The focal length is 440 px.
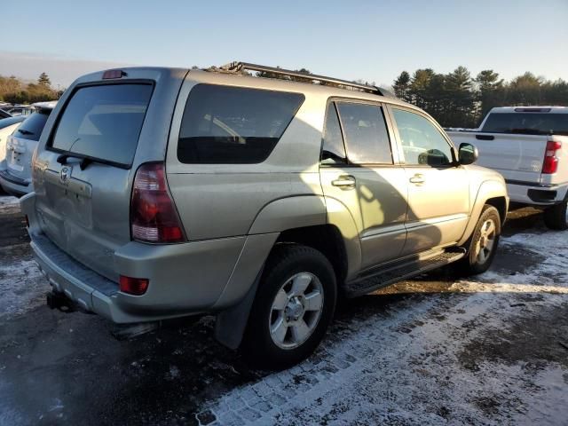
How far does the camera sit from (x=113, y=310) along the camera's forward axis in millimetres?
2283

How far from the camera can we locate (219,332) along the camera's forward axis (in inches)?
106

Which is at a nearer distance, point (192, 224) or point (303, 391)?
point (192, 224)

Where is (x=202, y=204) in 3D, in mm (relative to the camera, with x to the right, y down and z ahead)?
(-429, -45, 2320)

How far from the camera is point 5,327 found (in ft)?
11.0

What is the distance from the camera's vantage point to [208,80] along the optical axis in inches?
96.6

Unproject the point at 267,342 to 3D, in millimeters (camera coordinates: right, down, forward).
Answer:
(-103, 809, 2752)

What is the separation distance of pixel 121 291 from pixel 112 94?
4.21 ft

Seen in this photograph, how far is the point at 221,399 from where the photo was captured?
8.52ft

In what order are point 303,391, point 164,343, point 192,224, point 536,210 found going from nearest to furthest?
point 192,224, point 303,391, point 164,343, point 536,210

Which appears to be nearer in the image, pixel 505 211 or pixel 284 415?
pixel 284 415

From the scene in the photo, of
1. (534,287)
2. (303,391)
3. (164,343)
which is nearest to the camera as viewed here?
(303,391)

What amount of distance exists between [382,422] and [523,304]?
8.17 feet

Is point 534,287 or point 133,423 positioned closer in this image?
point 133,423

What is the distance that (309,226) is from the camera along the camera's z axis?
291 centimetres

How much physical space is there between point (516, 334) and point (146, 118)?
3.29 m

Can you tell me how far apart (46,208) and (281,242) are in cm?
165

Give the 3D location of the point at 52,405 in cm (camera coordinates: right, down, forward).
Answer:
(-132, 109, 250)

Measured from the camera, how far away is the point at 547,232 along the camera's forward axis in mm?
7289

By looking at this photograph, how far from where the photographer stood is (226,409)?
8.23 ft

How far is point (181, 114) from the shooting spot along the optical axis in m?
2.32

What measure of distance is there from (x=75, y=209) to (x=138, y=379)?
1.13 metres

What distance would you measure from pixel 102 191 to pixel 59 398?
1.25 metres
